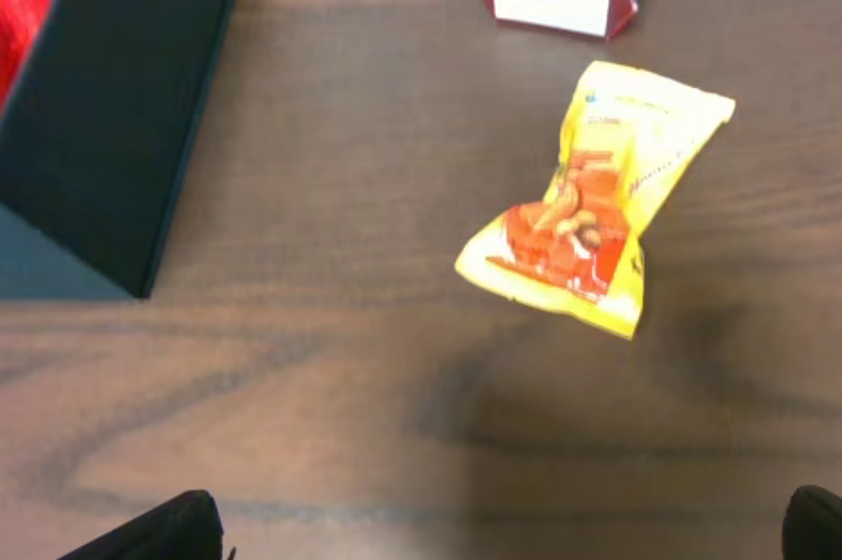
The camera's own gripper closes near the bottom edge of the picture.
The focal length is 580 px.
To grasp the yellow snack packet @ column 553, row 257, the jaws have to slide right.
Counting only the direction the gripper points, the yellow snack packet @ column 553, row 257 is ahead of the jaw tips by 119 mm.
